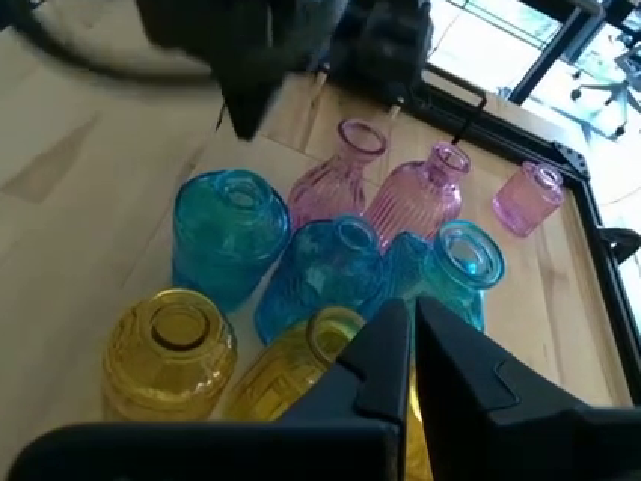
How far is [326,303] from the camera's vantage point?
11.51 inches

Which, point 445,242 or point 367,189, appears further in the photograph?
point 367,189

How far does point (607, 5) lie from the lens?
6.577 feet

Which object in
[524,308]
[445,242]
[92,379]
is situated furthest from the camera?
[524,308]

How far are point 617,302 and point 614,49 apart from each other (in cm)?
350.3

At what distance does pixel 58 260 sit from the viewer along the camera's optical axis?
1.225 feet

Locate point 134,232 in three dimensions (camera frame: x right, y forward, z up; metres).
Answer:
(-0.148, 0.411, 0.006)

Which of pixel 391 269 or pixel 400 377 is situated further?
pixel 391 269

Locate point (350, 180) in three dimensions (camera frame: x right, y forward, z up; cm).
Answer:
(2.3, 35.9, 4.4)

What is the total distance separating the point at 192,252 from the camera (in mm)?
285

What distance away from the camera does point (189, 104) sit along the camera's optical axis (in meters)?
0.531

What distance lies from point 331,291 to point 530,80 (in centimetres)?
277.7

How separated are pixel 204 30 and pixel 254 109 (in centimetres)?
9.2

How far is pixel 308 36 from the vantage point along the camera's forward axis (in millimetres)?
241

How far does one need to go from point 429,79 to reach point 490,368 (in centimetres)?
73.8

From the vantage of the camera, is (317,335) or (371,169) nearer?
(317,335)

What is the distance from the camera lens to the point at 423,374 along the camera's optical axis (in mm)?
88

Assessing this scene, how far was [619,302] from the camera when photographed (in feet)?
1.871

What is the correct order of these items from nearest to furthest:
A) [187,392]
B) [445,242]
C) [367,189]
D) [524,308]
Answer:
[187,392] → [445,242] → [367,189] → [524,308]

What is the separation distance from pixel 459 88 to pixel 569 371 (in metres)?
0.472

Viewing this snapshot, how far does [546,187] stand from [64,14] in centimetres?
57.5

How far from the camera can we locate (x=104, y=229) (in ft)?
1.321

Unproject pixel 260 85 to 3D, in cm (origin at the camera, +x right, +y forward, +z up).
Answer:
(-3.2, 27.1, 8.5)
